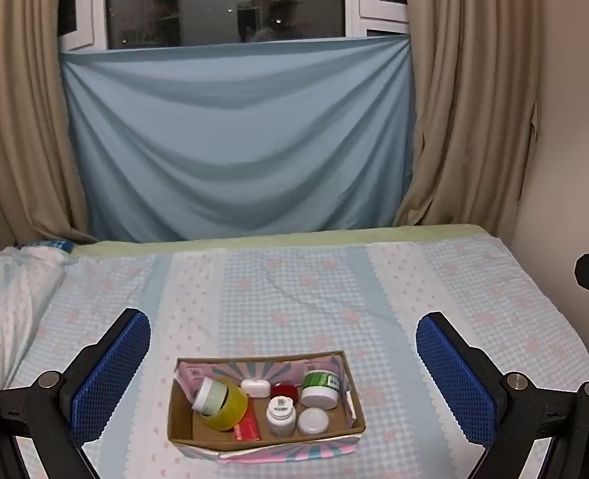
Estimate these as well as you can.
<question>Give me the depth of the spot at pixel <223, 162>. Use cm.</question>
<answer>Estimated at 107.2 centimeters.</answer>
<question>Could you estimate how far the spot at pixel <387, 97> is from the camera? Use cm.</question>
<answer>It's 100.6 centimeters away.</answer>
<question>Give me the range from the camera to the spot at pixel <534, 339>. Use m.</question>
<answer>Depth: 0.596 meters.</answer>
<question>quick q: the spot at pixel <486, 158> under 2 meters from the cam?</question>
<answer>yes</answer>
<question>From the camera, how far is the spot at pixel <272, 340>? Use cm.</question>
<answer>Roughly 66.8 centimeters.</answer>
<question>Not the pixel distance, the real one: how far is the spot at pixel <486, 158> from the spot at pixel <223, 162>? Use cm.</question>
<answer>Close to 92.1 centimeters.</answer>
